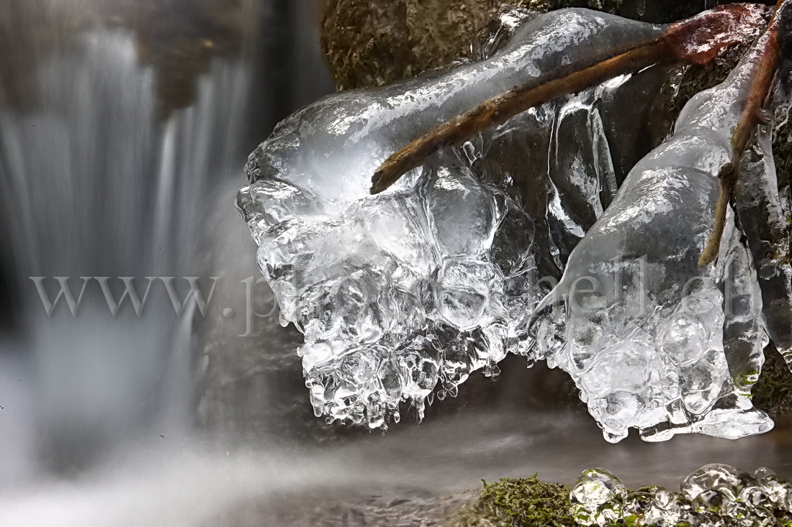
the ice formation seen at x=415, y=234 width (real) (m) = 0.148
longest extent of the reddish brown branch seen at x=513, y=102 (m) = 0.200
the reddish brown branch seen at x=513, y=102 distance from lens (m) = 0.413
